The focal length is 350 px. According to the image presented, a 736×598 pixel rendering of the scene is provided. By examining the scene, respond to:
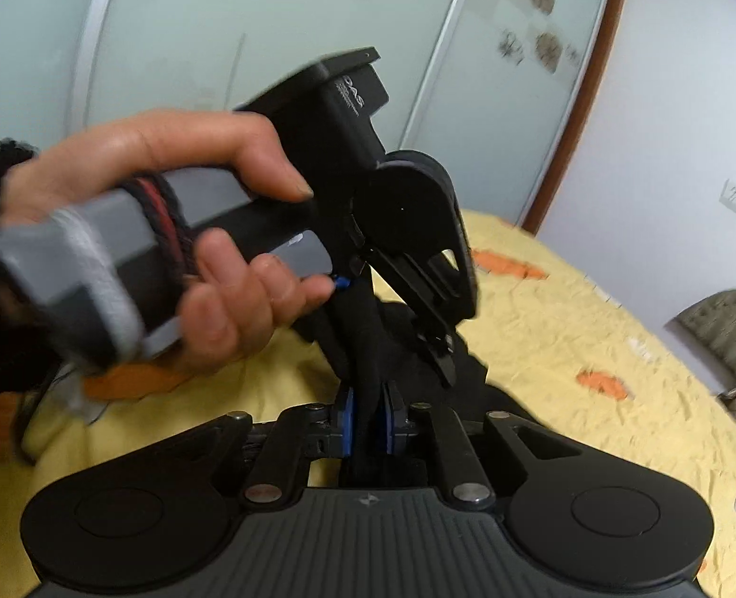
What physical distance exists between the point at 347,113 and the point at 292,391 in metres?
0.169

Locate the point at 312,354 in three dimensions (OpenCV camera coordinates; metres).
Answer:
(-0.040, 0.040, 0.254)

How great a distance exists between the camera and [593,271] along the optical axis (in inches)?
49.94

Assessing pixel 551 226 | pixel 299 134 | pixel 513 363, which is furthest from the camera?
pixel 551 226

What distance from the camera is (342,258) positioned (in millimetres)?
166

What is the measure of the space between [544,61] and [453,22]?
1.738 feet

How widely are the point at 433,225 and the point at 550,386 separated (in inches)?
10.25

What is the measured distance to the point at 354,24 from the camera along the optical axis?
24.67 inches

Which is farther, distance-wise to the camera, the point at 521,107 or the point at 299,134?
the point at 521,107

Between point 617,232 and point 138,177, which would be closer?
point 138,177

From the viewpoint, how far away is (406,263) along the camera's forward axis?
0.167 m

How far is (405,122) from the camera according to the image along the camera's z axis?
86.5 cm

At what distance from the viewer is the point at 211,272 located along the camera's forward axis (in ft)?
0.334

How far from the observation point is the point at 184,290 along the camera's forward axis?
0.095 m

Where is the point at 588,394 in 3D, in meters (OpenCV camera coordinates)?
(0.240, 0.103, 0.323)

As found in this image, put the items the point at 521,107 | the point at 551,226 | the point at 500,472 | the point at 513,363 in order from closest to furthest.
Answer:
the point at 500,472, the point at 513,363, the point at 521,107, the point at 551,226

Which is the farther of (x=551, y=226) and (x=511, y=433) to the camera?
(x=551, y=226)

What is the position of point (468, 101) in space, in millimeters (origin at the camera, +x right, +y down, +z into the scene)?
(304, -606, 941)

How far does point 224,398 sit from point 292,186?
0.141 metres

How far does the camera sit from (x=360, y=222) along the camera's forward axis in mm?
150

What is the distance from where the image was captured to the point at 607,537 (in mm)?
38

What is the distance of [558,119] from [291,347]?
1546 millimetres

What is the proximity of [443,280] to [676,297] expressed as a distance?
139.5 centimetres
